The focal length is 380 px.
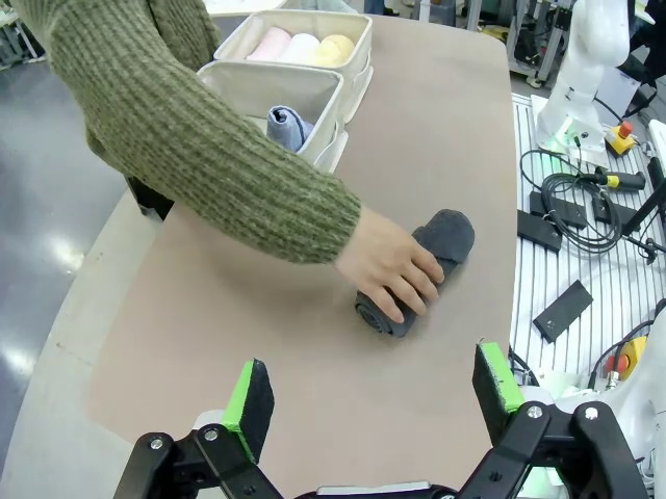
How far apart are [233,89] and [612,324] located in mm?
925

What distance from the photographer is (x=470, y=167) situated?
65.4cm

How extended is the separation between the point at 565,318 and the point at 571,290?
6.7 centimetres

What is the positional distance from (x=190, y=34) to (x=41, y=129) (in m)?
2.641

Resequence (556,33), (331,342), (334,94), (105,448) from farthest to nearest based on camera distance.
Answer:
1. (556,33)
2. (105,448)
3. (334,94)
4. (331,342)

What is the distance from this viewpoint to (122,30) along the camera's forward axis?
33.8 centimetres

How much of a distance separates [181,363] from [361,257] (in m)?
0.307

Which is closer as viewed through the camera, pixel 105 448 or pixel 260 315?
pixel 260 315

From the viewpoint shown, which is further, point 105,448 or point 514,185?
point 105,448

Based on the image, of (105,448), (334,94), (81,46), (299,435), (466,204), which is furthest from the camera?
(105,448)

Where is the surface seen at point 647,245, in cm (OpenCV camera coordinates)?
(71.1, -1.6, 63.1)

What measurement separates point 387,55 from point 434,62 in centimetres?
11.7

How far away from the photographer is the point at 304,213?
0.387 metres

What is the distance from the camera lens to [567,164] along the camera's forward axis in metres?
0.837

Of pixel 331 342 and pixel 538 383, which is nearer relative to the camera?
pixel 331 342

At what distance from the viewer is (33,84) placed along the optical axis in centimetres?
265.2

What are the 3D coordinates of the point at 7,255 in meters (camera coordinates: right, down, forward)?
(-1.963, 0.013, 1.681)

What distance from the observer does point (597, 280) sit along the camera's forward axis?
0.682 meters

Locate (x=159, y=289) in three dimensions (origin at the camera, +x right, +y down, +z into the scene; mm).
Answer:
(-275, 59, 562)

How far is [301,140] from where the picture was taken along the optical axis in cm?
50.3

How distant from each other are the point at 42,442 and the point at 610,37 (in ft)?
7.768

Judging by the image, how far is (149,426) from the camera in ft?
1.501

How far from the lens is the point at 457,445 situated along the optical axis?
0.434 metres
